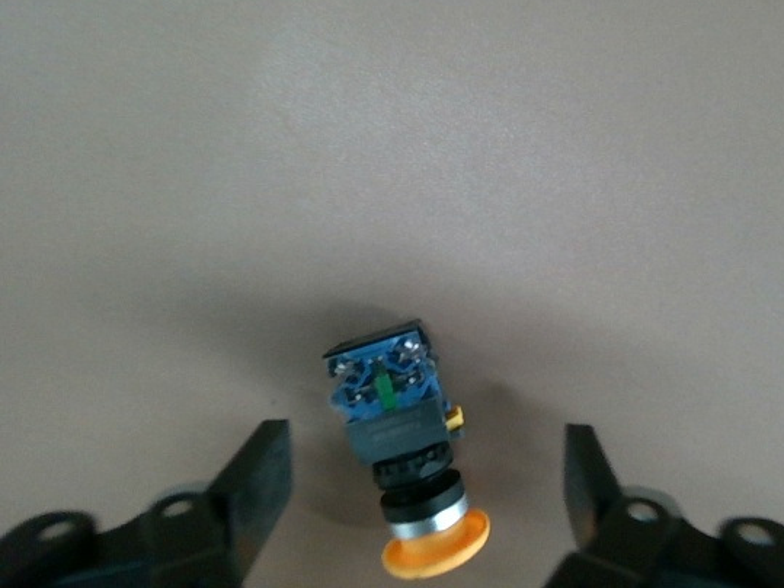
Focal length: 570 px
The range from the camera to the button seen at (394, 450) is nineteen centimetres.
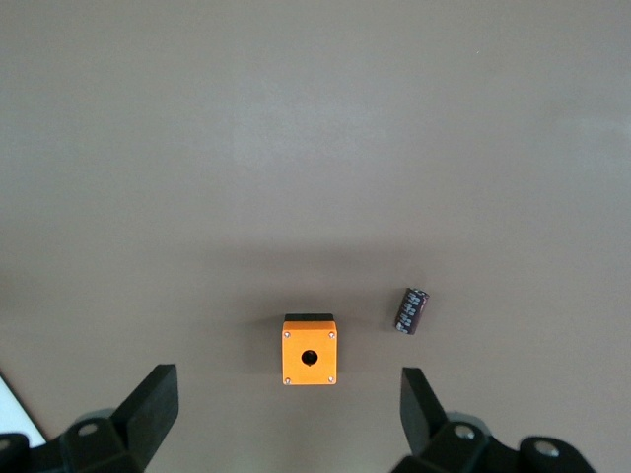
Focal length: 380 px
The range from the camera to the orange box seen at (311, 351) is fifty-two centimetres.
